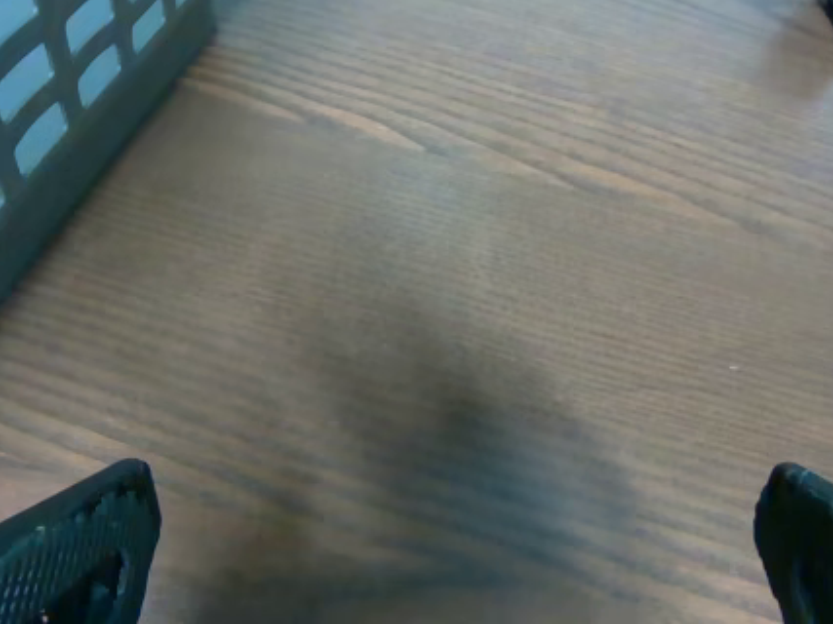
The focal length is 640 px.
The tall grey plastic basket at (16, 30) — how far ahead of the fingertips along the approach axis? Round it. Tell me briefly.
Estimated 11 cm.

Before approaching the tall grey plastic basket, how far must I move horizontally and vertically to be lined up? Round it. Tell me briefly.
You'd go 12 cm left and 6 cm up.

